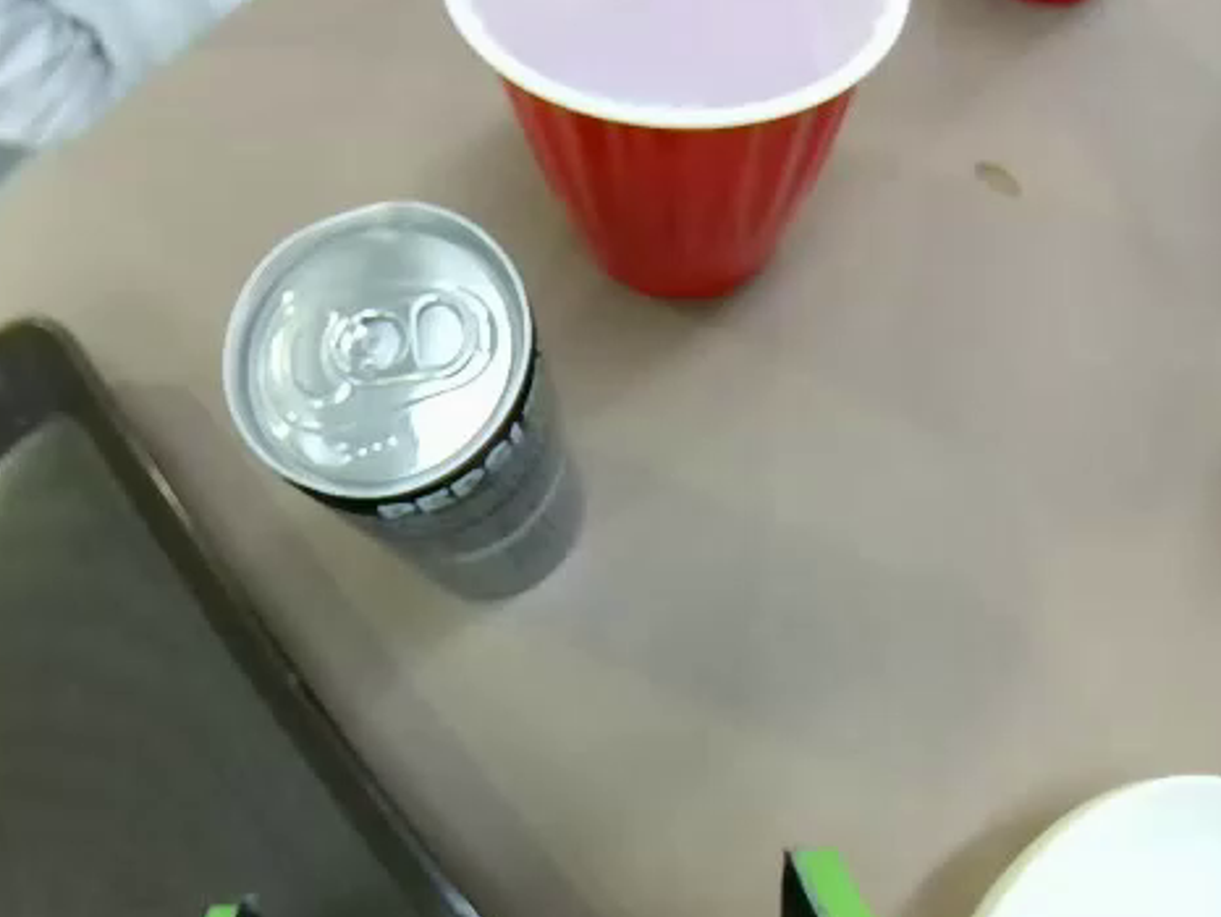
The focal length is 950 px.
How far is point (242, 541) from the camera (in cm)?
26.4
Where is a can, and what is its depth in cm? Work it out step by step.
Location: (386, 373)
Edge pixels: (251, 450), (542, 372)
Apparent span = sqrt((542 - 251)^2 + (450 - 372)^2) = 301 px
Actual span ≈ 4.7 cm
Distance from the camera = focal length * actual span / apparent span = 950 * 4.7 / 301 = 14.8 cm
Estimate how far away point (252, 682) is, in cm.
25.2
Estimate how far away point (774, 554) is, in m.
0.24
